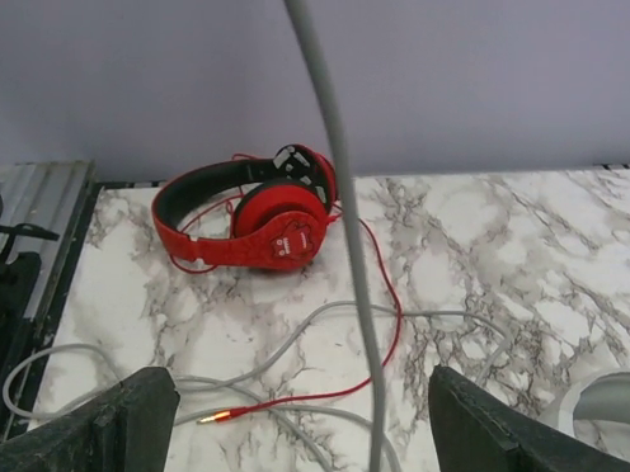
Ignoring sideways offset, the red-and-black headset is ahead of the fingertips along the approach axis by 0.30m.
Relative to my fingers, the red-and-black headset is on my left.
